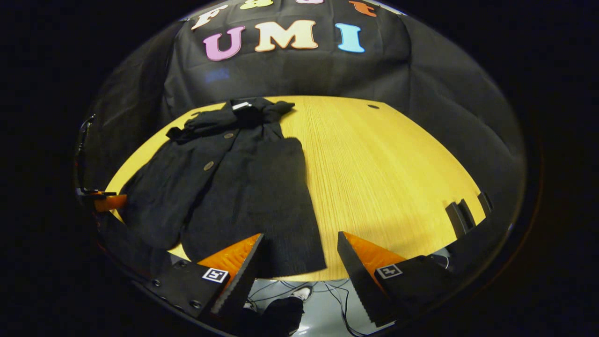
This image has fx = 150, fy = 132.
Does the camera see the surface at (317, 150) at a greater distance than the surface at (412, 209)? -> yes
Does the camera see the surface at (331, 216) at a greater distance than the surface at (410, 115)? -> no
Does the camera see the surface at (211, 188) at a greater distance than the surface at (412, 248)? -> yes
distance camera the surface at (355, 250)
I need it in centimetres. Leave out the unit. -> 10.8
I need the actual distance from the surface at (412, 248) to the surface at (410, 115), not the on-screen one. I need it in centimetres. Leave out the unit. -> 111.3
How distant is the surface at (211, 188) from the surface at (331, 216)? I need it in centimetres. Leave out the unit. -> 17.6
